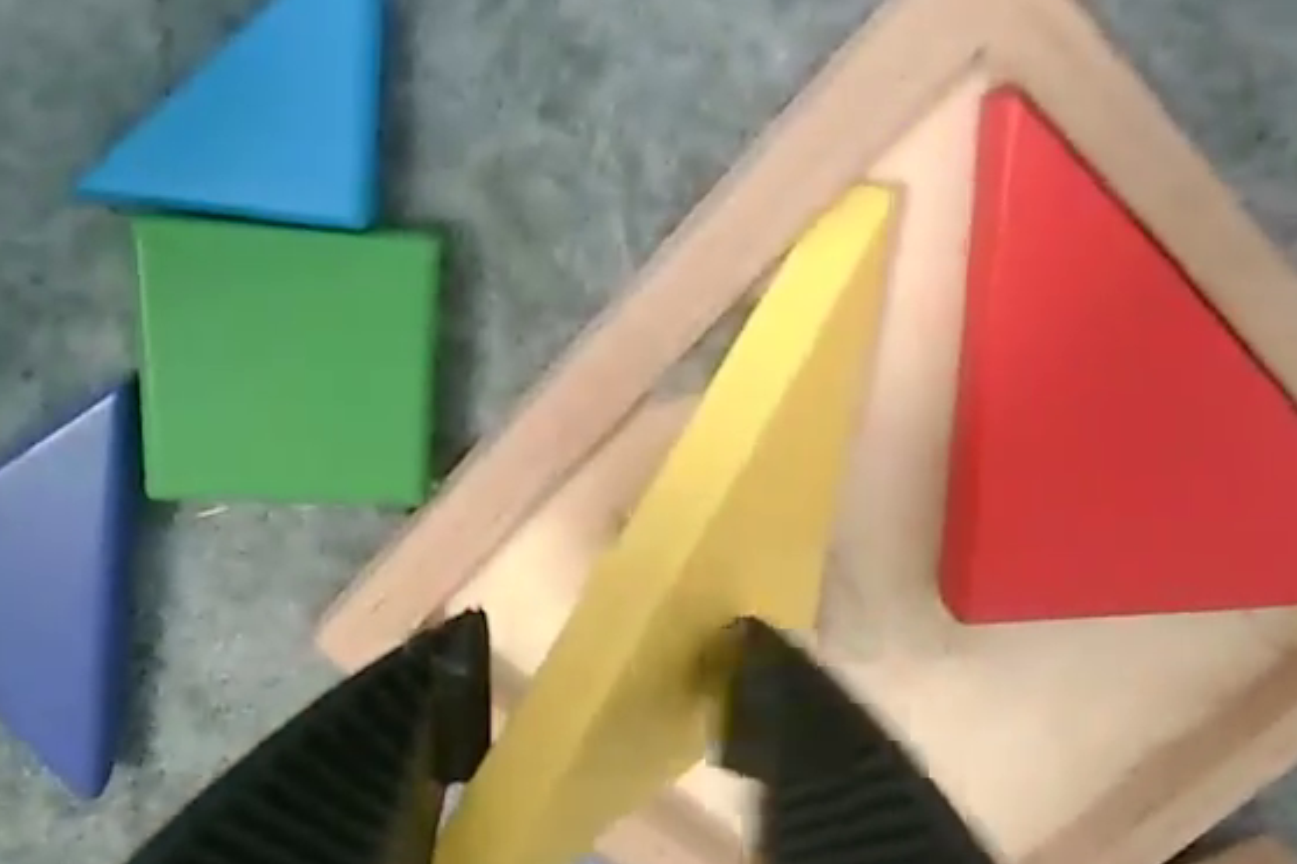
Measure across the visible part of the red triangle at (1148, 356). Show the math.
True size ≈ 3.5 cm
Edges: (962, 356), (1251, 356)
Size in pixels = 1251 - 962 = 289 px
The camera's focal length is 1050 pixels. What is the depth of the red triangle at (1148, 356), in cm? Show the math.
Depth = focal length * true size / size in pixels = 1050 * 3.5 / 289 = 12.7 cm
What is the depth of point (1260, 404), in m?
0.132
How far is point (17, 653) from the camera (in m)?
0.144
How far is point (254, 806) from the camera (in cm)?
9.5
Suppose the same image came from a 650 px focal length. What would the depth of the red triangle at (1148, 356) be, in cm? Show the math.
Depth = focal length * true size / size in pixels = 650 * 3.5 / 289 = 7.9 cm
